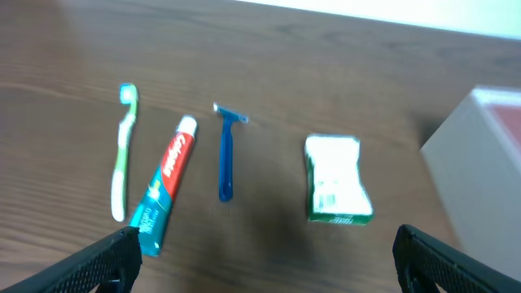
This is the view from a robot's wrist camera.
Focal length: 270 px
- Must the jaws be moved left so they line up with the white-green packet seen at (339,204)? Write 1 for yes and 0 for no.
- 0
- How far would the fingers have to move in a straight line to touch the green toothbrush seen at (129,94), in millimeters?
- 303 mm
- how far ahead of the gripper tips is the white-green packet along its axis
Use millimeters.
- 116 mm
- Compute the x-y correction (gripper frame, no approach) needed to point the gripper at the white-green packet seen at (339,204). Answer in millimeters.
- Right: 68 mm and down: 76 mm
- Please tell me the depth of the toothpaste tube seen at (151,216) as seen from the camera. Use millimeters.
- 228 mm
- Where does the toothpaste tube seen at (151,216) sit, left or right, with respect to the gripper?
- Left
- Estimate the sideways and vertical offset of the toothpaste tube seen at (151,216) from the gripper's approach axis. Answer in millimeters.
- Left: 96 mm and down: 83 mm
